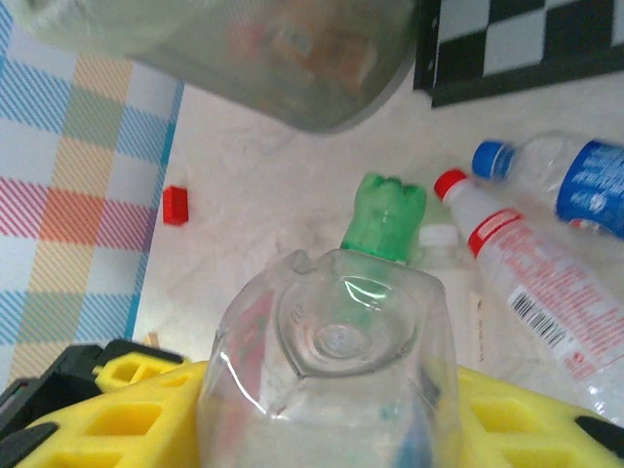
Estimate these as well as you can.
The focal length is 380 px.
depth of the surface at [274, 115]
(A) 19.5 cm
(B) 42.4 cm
(B)
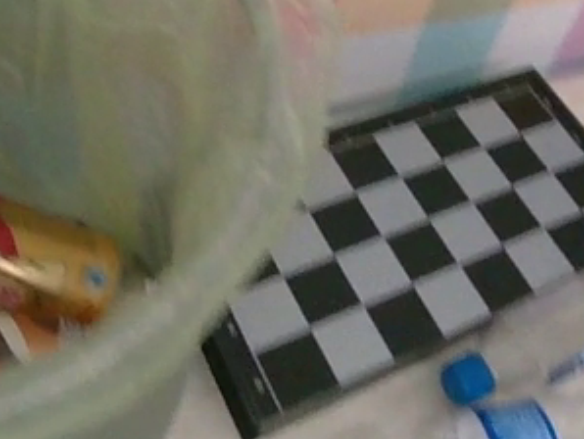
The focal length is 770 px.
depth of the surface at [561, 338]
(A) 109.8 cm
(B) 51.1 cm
(B)
